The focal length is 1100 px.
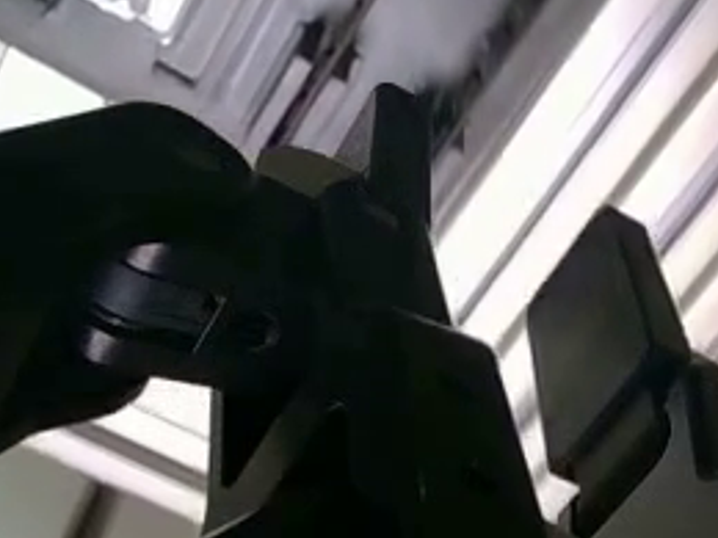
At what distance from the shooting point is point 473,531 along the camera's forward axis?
0.076 meters

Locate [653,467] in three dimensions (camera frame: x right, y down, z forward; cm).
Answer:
(3.2, 2.1, 11.5)

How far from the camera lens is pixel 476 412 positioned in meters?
0.088

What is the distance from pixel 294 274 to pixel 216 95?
0.667 ft

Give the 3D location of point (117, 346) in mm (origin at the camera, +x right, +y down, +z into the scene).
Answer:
(-21, 7, 100)

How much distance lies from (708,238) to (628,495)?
0.224 meters

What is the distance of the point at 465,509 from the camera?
0.078 metres

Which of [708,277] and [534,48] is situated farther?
[708,277]

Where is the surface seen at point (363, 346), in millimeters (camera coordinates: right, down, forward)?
(1, 7, 95)

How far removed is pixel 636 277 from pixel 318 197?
0.042 meters

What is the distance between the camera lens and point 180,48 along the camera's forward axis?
0.290m

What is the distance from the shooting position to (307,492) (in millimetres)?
85

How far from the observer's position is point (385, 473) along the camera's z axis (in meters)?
0.080

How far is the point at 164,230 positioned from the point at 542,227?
239 millimetres

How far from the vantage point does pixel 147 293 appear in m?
0.101

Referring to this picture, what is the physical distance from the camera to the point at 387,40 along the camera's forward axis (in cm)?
29.1

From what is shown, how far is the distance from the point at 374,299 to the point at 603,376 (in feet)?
0.123

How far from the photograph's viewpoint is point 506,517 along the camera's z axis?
3.10 inches

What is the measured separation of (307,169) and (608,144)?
20.4cm
